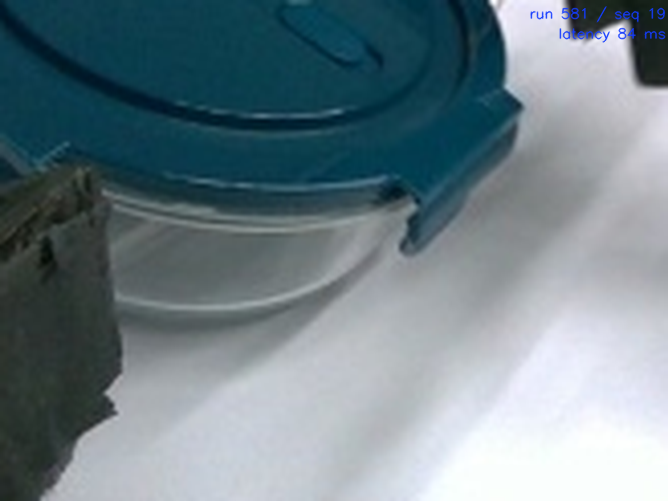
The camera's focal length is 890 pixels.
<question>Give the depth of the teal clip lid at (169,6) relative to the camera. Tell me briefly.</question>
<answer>I'd say 0.203 meters.</answer>
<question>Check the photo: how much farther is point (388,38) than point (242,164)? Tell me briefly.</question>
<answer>About 0.040 meters.</answer>
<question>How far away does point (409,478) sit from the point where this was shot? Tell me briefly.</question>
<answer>The depth is 0.235 meters.</answer>
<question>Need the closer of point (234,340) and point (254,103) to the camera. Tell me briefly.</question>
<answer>It looks like point (254,103) is nearer.</answer>
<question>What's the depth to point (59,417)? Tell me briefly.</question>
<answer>Its depth is about 0.082 meters.</answer>
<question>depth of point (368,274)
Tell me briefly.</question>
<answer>That's 0.277 meters.</answer>
